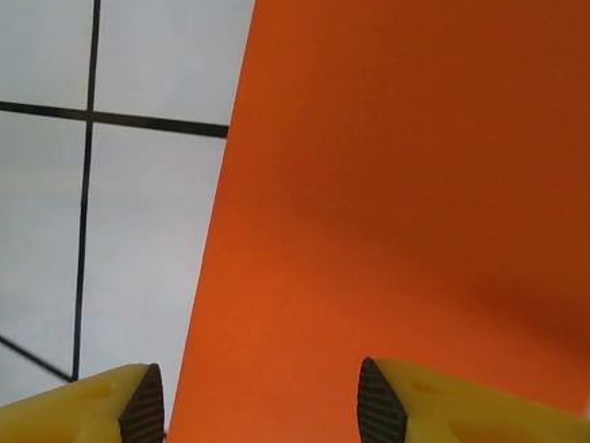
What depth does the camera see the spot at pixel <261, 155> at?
14.1 cm
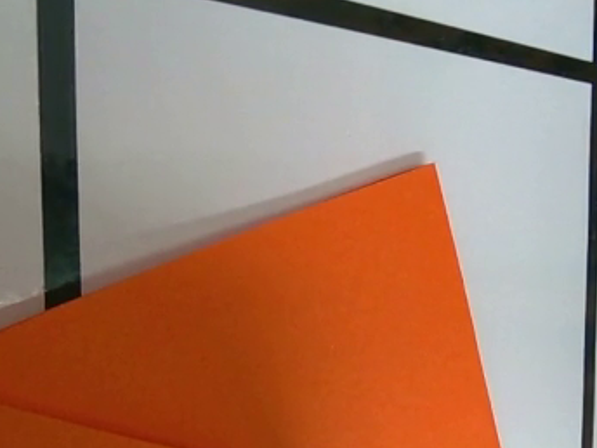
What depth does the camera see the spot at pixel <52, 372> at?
7.3 cm
